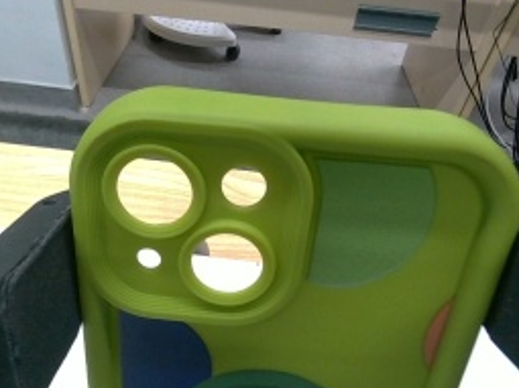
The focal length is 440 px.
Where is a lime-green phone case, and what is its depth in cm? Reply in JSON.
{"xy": [324, 340], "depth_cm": 8.7}
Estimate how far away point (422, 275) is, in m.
0.08
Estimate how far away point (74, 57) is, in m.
1.34
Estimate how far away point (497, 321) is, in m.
0.09
